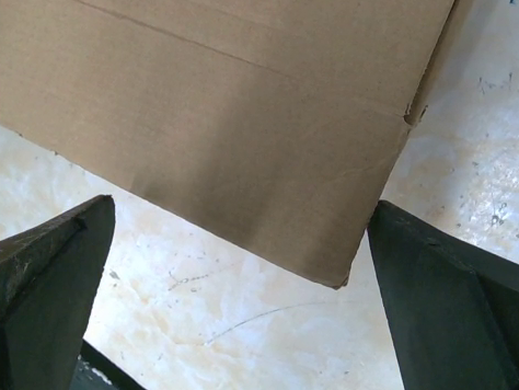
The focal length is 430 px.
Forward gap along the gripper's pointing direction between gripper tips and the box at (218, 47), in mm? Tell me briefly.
Close to 37 mm.
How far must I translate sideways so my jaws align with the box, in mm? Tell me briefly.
5 mm to the left, approximately.
